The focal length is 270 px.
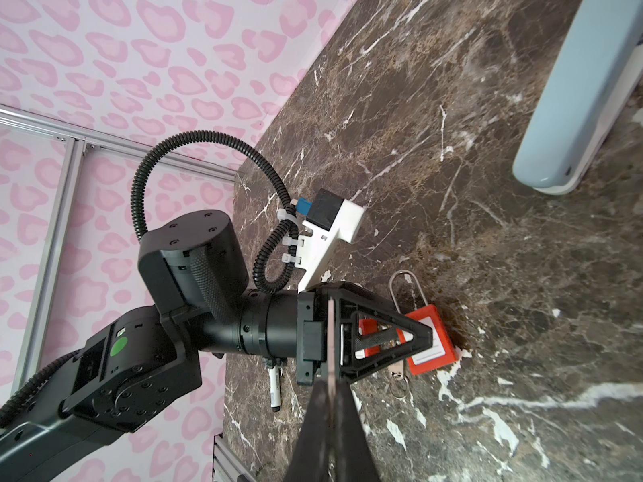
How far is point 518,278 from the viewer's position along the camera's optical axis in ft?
0.64

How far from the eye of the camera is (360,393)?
1.032ft

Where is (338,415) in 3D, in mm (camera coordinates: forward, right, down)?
(74, 5, 45)

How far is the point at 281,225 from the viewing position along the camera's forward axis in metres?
0.24

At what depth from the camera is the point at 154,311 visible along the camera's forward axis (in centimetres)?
24.6

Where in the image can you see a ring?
[400, 394]

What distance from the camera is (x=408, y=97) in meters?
0.30

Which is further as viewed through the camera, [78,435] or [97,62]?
[97,62]

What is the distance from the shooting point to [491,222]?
21.5 centimetres

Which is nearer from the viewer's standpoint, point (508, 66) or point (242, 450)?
point (508, 66)

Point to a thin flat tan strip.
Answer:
[332, 333]

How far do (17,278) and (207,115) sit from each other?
1.773 ft

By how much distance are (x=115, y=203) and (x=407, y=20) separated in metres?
0.80

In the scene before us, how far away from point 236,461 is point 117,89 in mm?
813

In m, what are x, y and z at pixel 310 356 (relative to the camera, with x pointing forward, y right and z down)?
(0.196, -0.007, 0.078)

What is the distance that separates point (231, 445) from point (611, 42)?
824 millimetres

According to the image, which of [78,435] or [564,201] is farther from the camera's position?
[78,435]

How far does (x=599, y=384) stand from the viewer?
0.507ft

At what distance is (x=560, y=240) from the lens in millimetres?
177
